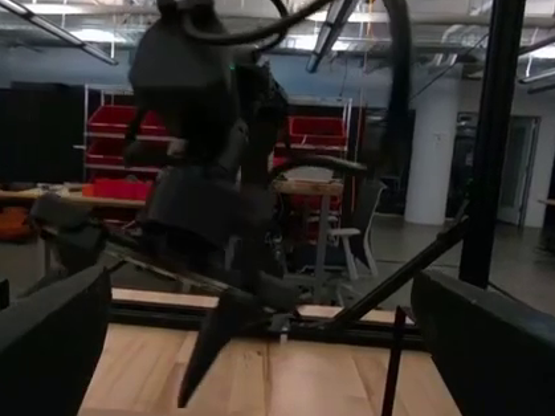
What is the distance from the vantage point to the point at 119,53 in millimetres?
5142

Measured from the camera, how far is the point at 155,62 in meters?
0.248

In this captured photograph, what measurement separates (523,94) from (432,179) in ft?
4.896

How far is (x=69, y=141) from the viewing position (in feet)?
12.594

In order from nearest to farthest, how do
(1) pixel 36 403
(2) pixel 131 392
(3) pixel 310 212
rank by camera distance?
(1) pixel 36 403, (2) pixel 131 392, (3) pixel 310 212

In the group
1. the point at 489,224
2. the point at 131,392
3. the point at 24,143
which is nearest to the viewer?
the point at 131,392

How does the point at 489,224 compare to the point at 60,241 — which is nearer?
the point at 60,241

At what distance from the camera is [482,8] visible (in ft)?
14.223

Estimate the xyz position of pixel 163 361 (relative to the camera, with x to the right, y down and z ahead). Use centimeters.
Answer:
(-17.4, 23.4, 63.5)

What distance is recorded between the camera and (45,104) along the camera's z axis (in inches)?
151.11

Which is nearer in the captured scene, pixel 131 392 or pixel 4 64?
pixel 131 392

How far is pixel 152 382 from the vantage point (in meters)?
0.574

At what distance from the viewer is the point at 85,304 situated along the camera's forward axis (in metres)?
0.085

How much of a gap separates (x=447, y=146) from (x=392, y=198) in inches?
33.59

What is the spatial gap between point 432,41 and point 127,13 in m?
3.289

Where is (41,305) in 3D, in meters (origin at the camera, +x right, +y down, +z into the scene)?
(-0.045, 0.018, 0.076)

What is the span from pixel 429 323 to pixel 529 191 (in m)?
6.213

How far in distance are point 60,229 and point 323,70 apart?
5296 mm

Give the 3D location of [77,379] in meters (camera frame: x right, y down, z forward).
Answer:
(-0.041, 0.035, 0.083)

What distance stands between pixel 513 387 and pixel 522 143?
245.62 inches

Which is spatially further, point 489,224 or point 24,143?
point 24,143

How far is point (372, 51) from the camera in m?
5.130

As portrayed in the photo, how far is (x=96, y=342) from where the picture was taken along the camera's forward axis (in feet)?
0.299
